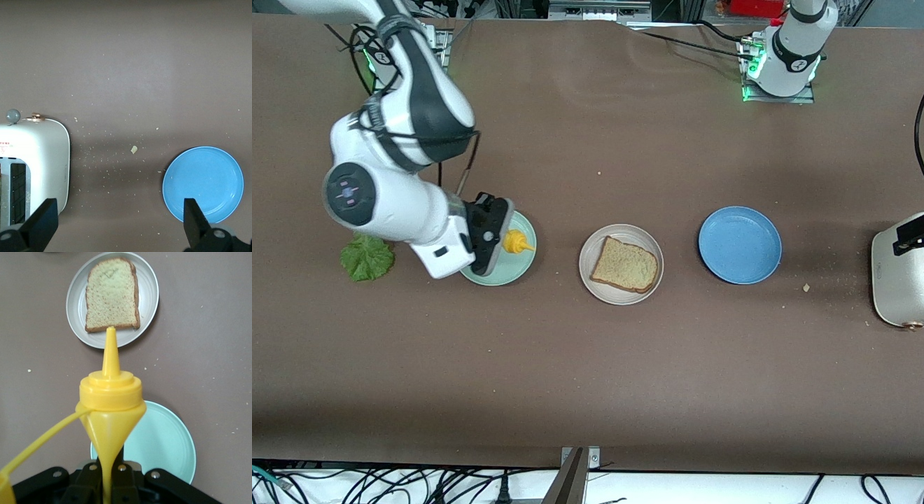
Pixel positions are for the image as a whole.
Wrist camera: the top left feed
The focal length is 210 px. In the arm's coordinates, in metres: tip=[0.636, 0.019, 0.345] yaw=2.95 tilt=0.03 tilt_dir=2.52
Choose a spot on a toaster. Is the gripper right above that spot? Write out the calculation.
Toaster: at (33, 152)
Going straight down, the gripper lands at: (126, 133)
Offset right in the picture ≈ -0.152 m
Offset up in the picture ≈ -0.005 m
Picture right, in the arm's axes = (cos(yaw), sin(yaw)) = (cos(2.95), sin(2.95)) = (-0.982, 0.190)
Picture up, in the arm's axes = (-sin(yaw), cos(yaw)) = (-0.190, -0.982)
Move = offset right × picture right + offset up × picture up = -0.152 × (-0.982, 0.190) + (-0.005) × (-0.190, -0.982) = (0.150, -0.024) m
New position = tip + move = (0.636, 0.019) + (0.150, -0.024) = (0.786, -0.005) m
Distance to move = √(0.150² + (-0.024)²) = 0.152 m
Lined up (within 0.02 m)? 0.152 ≥ 0.02, so no
